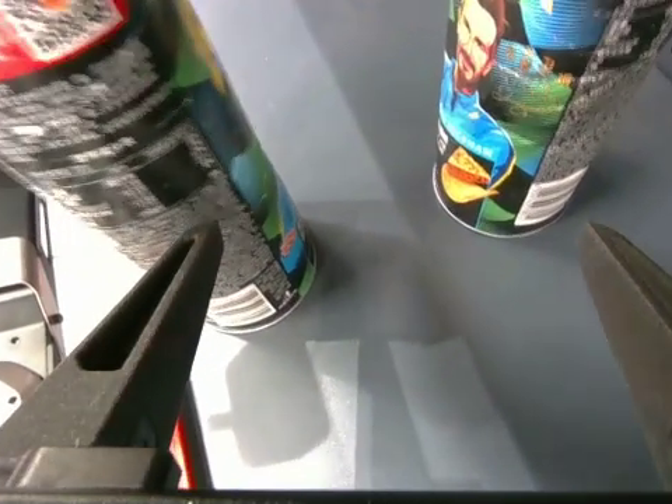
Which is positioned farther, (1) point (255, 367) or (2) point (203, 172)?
(1) point (255, 367)

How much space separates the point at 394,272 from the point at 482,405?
6.7 cm

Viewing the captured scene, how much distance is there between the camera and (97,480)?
0.205 ft

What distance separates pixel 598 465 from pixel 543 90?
13.7 cm

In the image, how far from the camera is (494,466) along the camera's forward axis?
16.9 centimetres

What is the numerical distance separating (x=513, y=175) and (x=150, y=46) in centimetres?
13.0

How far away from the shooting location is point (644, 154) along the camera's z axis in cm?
22.4

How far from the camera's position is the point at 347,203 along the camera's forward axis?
0.746 feet

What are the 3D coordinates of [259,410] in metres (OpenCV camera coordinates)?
(-0.031, 0.064, 0.186)

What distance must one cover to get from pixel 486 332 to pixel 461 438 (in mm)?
45

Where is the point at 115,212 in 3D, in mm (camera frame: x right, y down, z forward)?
(-54, -10, 116)

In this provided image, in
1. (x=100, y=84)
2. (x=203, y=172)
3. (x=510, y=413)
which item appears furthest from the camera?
(x=510, y=413)

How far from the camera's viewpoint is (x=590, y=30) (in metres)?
0.107

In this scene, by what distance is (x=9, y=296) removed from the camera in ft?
1.394

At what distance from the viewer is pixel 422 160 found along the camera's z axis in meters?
0.235

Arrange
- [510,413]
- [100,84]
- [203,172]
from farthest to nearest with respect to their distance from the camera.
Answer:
[510,413] → [203,172] → [100,84]

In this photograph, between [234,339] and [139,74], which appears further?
[234,339]

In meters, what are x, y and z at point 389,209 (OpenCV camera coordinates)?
(0.026, -0.021, 0.224)

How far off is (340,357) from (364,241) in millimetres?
56

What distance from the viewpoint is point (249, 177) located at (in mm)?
140

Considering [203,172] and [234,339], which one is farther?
[234,339]

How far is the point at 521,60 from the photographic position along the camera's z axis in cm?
12.6

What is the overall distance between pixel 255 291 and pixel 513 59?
0.118 meters
